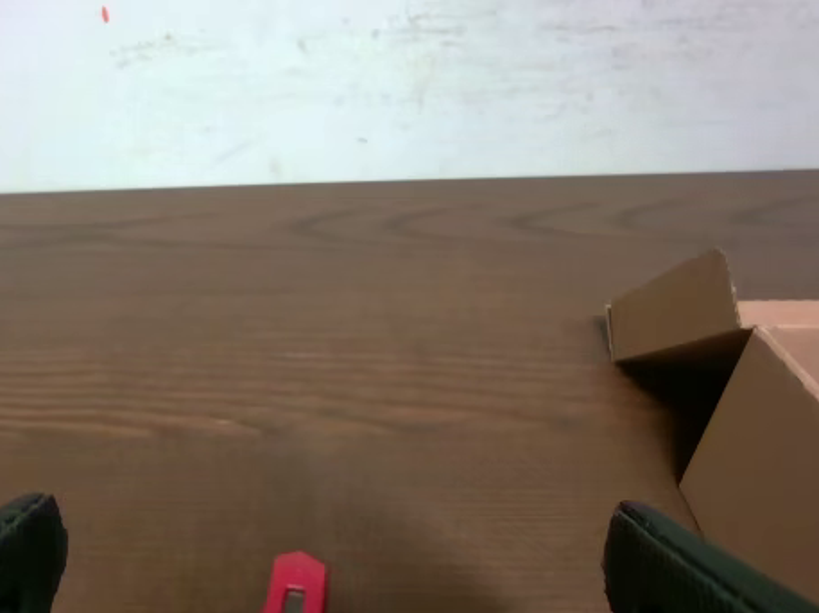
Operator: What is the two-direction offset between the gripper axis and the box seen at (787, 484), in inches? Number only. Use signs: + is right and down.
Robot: [6.8, 3.0]
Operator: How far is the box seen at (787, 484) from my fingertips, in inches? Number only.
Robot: 8.3
